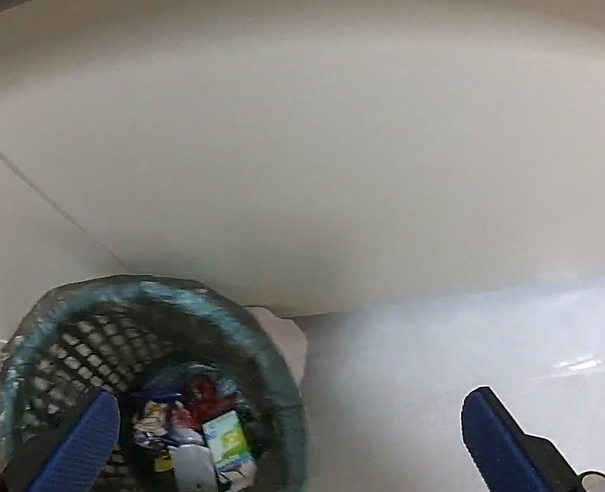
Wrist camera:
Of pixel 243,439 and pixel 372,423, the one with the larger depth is pixel 372,423.
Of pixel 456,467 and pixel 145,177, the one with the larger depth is pixel 456,467.
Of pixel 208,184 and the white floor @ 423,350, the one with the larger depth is the white floor @ 423,350.
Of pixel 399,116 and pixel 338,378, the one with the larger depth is pixel 338,378.
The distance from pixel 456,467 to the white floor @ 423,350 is ten inches.
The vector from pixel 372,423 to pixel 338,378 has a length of five inches.
